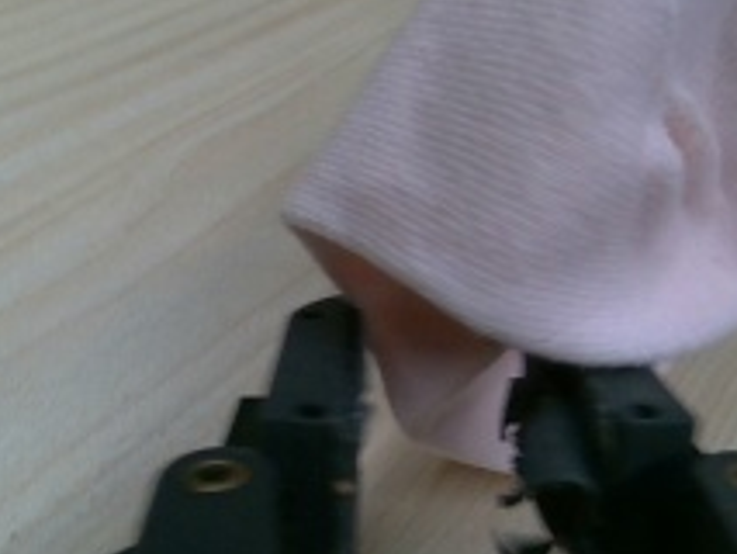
Question: Next, the distance between point column 226, row 507 and point column 434, row 129. In inches, please. Just the number.
Answer: 1.8

Question: Could you check which is nearer to the camera, point column 596, row 368 or point column 365, row 74?
Answer: point column 596, row 368

Question: what is distance of point column 614, row 164 to the camera
In inches, please. Just the number.
Answer: 3.1

Question: what depth is point column 257, row 375 at
In inches, please. Just the number.
Answer: 5.4

Question: nearer the camera? point column 226, row 507 or point column 434, row 129
Answer: point column 226, row 507

Question: How far does the camera sit from point column 621, row 105, in inches? Just the number.
Answer: 3.1

Question: Estimate, in the real 3D scene, the distance from point column 596, row 368 to point column 614, row 164. In inches, please. Just the number.
Answer: 0.9

